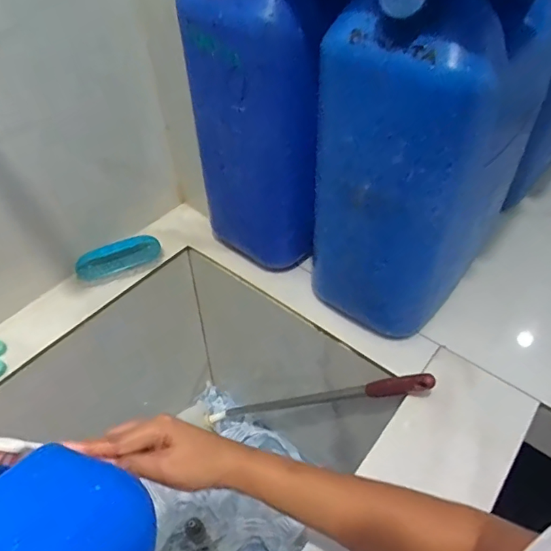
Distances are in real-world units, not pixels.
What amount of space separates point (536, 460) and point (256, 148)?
55.2cm

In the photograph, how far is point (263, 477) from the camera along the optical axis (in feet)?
1.313

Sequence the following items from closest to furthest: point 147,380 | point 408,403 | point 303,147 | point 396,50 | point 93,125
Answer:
point 396,50 < point 303,147 < point 408,403 < point 93,125 < point 147,380

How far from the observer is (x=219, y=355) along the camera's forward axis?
94.8 centimetres

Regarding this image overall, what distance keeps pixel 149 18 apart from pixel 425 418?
612 mm

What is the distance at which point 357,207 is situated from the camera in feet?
1.629

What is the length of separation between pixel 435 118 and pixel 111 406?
776 mm

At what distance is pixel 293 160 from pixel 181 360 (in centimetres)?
54.1

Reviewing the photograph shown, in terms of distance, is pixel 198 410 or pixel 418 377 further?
pixel 198 410

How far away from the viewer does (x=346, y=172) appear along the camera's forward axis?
1.558ft

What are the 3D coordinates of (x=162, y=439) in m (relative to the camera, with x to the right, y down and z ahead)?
(-0.092, 0.134, 0.396)

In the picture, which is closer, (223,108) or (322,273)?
(223,108)

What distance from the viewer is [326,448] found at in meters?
0.926

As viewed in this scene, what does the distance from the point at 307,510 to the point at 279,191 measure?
35.7cm

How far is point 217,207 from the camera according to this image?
687mm

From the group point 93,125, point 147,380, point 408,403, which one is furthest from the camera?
point 147,380

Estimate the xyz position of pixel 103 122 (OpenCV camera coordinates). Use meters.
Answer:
(-0.245, -0.218, 0.674)

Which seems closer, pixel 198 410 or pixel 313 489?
pixel 313 489

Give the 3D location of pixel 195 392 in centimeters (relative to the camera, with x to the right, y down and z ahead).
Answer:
(-16.3, 23.8, 98.8)

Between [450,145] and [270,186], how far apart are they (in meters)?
0.243

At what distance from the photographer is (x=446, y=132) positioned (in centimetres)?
40.1

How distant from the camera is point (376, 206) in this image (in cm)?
48.5

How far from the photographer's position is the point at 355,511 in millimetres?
382
